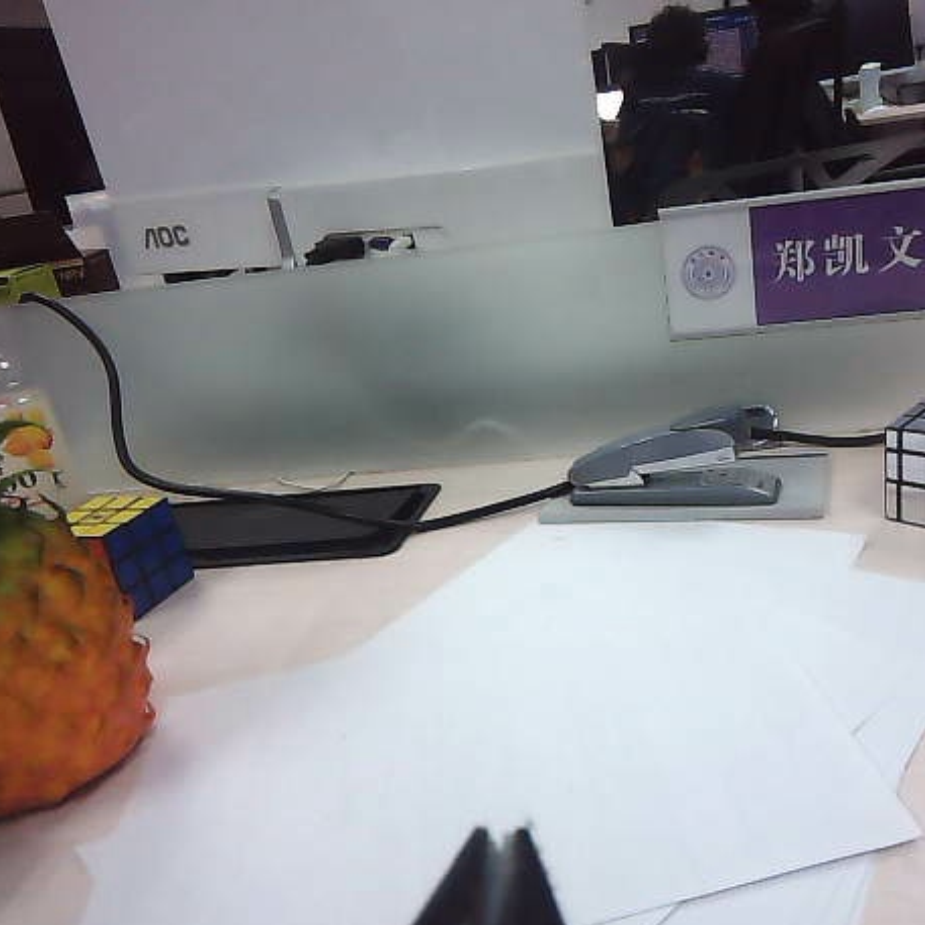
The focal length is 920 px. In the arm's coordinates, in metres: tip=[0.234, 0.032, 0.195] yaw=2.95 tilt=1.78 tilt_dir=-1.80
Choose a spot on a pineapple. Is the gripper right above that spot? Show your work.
Pineapple: pixel (35, 656)
Going straight down, the gripper lands: below the picture
Offset right in the picture ≈ -0.236 m
Offset up in the picture ≈ 0.249 m
Picture right, in the arm's axes = (cos(yaw), sin(yaw)) = (cos(2.95), sin(2.95)) = (-0.982, 0.190)
Picture up, in the arm's axes = (-sin(yaw), cos(yaw)) = (-0.190, -0.982)
Move = offset right × picture right + offset up × picture up = -0.236 × (-0.982, 0.190) + 0.249 × (-0.190, -0.982) = (0.184, -0.289) m
Goal = tip + move = (0.234, 0.032) + (0.184, -0.289) = (0.418, -0.257) m
Distance to move = √(0.184² + (-0.289)²) = 0.343 m
Lined up (within 0.02 m)? 0.343 ≥ 0.02, so no
